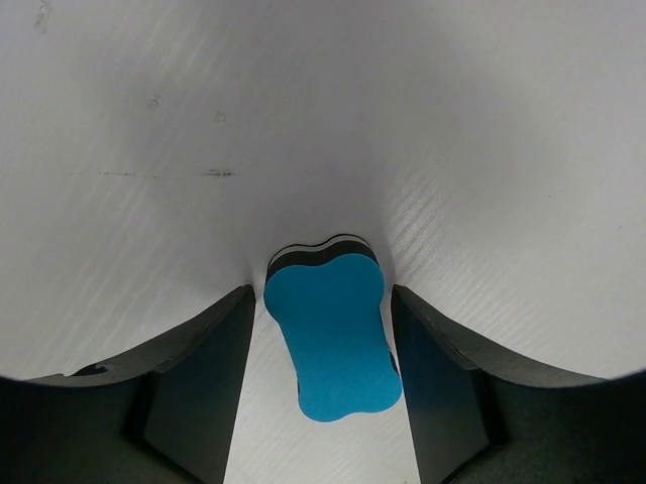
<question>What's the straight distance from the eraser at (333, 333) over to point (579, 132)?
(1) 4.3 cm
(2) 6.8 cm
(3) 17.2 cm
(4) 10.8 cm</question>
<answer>4</answer>
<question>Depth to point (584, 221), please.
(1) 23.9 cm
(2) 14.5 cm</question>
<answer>2</answer>
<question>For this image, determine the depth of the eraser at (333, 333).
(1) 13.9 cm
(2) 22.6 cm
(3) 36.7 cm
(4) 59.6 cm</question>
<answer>1</answer>
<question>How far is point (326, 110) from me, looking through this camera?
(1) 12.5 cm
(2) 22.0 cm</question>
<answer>1</answer>
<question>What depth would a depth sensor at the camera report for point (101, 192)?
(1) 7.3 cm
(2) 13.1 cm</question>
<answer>2</answer>
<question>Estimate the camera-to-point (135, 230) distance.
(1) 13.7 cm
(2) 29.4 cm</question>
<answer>1</answer>
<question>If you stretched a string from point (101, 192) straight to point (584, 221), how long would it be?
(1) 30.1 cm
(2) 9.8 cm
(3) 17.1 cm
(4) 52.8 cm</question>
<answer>3</answer>
